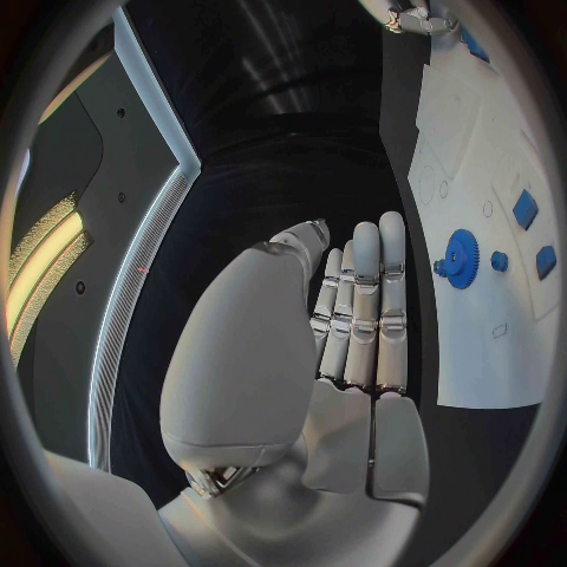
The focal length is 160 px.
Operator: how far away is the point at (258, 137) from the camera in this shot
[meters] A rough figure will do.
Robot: 1.06 m
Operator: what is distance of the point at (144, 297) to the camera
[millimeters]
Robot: 938 mm
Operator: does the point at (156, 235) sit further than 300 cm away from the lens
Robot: nope
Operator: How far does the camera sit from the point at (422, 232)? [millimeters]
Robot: 252 mm
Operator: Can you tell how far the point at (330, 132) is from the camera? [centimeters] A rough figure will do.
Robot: 92 cm
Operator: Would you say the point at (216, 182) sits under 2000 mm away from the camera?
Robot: yep
